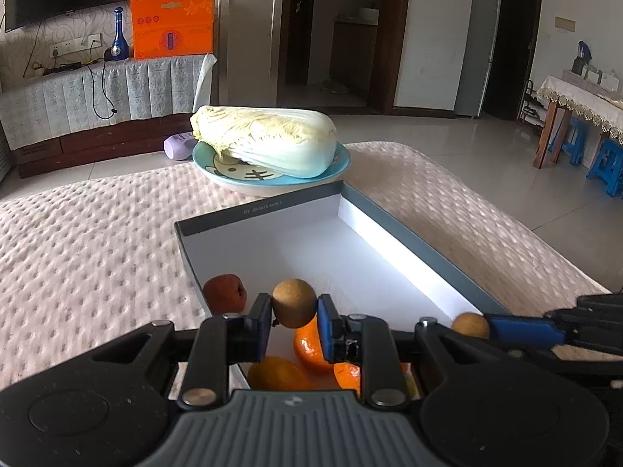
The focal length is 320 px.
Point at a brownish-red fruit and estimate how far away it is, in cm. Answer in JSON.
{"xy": [225, 293], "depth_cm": 21.5}
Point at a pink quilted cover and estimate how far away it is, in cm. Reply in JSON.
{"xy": [60, 258], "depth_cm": 25.7}
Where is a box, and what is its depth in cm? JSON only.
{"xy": [420, 241], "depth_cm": 25.2}
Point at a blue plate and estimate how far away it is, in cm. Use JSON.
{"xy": [333, 170], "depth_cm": 39.2}
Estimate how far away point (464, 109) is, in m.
2.871
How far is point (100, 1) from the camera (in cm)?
121.2
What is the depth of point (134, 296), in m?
0.235
